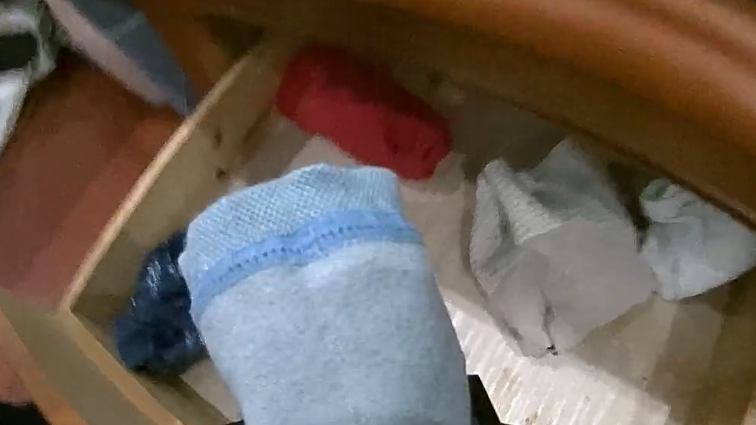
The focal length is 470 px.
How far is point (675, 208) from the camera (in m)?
0.218
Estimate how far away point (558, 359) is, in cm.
24.7
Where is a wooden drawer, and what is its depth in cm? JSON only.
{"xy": [148, 191], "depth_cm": 27.7}
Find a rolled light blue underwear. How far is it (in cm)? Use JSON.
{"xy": [340, 382], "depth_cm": 8.1}
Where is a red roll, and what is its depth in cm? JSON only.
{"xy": [363, 114], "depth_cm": 27.2}
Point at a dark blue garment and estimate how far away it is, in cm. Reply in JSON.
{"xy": [156, 313], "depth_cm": 23.9}
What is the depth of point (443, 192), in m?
0.296
